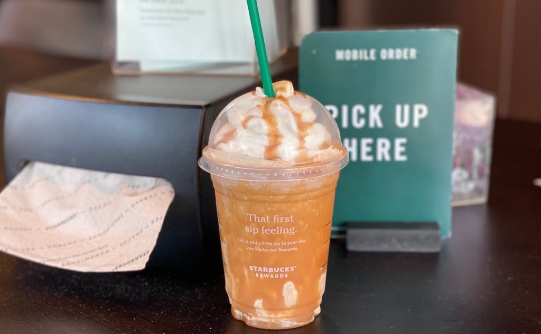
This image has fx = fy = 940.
Would you mind estimating how wide the iced coffee drink @ <274, 202> is? Answer in cm. Just the number.
8.0
Which is larger in absolute terms, the cup rim @ <273, 171> or the iced coffee drink @ <274, 202>?
iced coffee drink
Does a 5.2 centimetres opening suffice to grasp the clear dome lid @ <273, 137> across its width? (Y/N)
N.
